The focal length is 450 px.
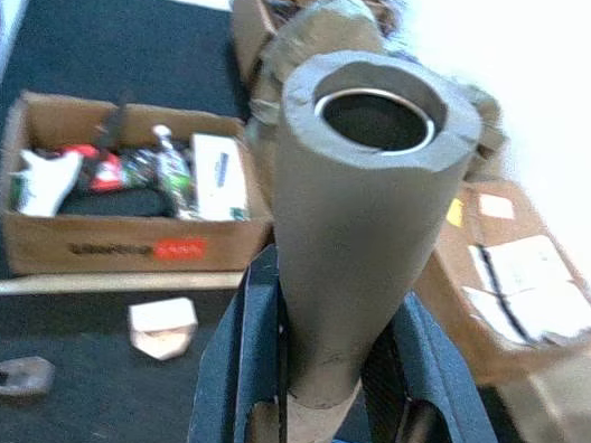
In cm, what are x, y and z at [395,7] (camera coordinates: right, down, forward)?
(25.4, -54.4, 113.7)

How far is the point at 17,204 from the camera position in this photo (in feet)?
2.447

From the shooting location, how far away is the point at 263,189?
99.7 centimetres

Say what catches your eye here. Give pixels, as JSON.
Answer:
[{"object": "thick grey foam-covered handle", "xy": [362, 185]}]

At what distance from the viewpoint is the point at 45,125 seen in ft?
2.924

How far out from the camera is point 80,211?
826mm

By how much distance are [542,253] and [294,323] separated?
0.982 m

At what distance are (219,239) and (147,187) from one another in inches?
8.07

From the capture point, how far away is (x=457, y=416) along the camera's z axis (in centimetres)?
6.9

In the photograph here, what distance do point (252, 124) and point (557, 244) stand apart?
0.675 m

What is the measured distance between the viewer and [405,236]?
0.063 m

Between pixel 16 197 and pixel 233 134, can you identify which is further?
pixel 233 134

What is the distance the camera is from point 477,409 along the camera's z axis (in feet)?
0.235

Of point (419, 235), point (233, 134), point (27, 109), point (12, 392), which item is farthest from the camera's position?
point (233, 134)

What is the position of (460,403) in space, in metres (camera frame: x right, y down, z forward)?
(0.025, 0.027, 0.071)

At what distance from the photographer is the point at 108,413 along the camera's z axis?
728 millimetres

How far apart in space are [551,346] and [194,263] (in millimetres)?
671
